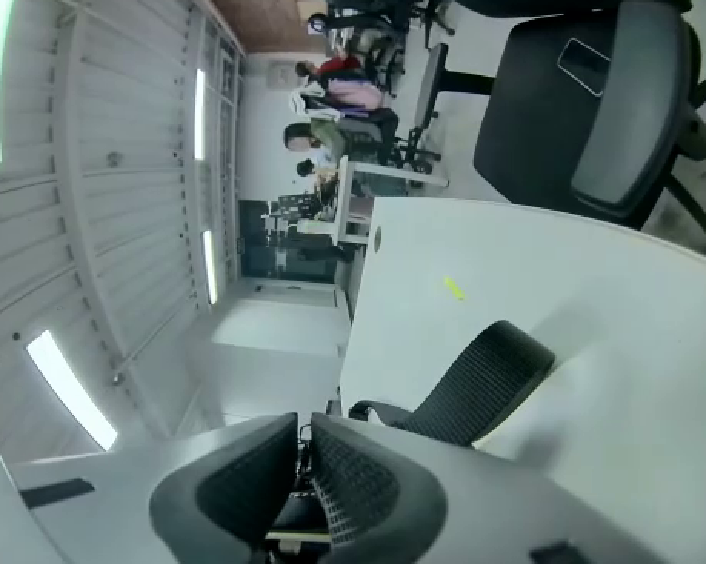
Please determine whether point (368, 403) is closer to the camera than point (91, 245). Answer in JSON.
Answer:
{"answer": true}
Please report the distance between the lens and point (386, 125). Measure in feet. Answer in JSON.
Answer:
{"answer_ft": 5.5}
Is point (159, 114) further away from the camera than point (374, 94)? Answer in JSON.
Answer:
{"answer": true}
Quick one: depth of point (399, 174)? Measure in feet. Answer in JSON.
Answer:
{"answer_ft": 5.0}
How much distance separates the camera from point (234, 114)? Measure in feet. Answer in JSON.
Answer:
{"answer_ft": 10.8}
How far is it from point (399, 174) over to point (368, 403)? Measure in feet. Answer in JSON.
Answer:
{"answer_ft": 5.0}
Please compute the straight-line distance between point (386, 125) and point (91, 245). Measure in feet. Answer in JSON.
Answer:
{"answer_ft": 8.2}
